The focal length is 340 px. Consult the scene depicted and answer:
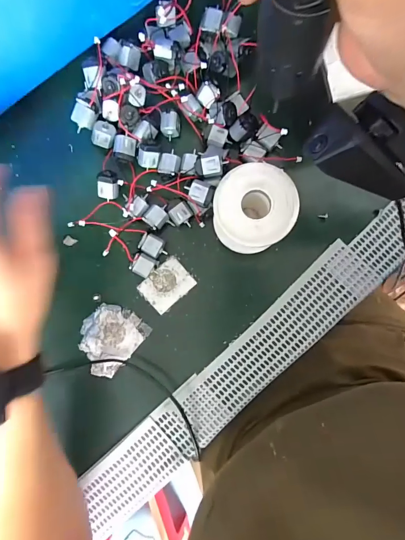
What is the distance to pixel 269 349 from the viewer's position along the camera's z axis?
31.3 cm

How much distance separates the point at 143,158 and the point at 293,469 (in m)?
0.266

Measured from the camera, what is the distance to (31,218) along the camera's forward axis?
0.765ft

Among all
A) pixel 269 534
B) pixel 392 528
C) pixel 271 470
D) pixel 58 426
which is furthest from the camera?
pixel 58 426

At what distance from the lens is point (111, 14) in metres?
0.288

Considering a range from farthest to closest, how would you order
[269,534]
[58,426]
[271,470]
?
[58,426] → [271,470] → [269,534]

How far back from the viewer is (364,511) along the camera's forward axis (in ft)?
0.536

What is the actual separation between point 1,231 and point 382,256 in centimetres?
31.0

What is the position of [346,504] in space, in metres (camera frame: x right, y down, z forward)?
(0.073, 0.119, 0.170)

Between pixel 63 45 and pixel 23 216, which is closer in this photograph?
pixel 23 216

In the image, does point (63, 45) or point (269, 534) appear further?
point (63, 45)

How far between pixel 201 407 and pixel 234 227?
0.172m

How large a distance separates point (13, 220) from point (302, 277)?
0.788 feet

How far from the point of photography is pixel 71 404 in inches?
14.35

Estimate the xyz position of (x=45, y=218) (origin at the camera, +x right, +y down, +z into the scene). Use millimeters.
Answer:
(-113, -37, 242)

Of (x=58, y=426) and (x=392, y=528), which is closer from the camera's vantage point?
(x=392, y=528)

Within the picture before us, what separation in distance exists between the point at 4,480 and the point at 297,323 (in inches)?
9.96

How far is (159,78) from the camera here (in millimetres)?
299

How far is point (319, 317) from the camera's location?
12.24 inches

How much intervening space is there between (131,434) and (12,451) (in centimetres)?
11.0

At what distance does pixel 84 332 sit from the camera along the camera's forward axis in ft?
1.046

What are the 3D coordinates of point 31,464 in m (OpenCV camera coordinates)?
(-0.121, 0.138, 0.239)

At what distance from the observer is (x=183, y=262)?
1.054ft
